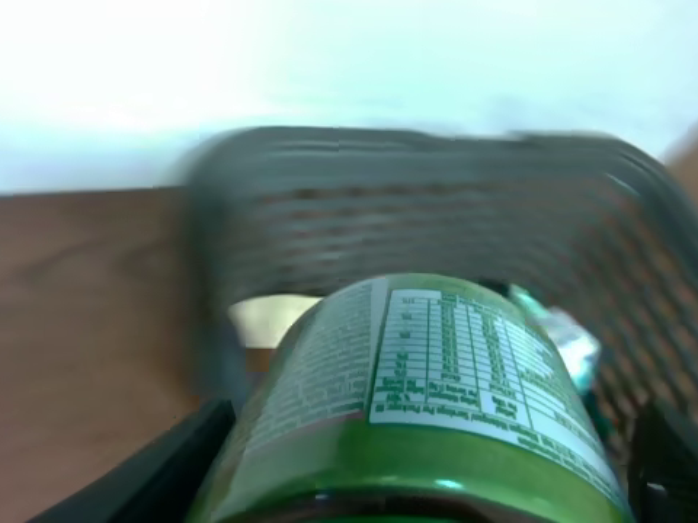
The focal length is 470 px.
In the actual world, the spot at pixel (368, 176) is how far from the white printed label at (420, 385)? Use a full sentence.
Answer: The white printed label at (420, 385) lies at a distance from the spot at pixel (368, 176) of about 29.3 centimetres.
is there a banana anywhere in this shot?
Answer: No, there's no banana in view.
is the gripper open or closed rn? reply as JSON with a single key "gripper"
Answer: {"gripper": "open"}
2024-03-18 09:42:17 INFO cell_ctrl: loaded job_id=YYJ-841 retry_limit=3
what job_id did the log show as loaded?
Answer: The job_id loaded was YYJ-841.
How much is the distance from the spot at pixel (18, 102) to the spot at pixel (361, 34)? Use a full sentence.
Answer: The segment joining the spot at pixel (18, 102) and the spot at pixel (361, 34) has a length of 32.5 centimetres.
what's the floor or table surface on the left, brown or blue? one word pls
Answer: Brown
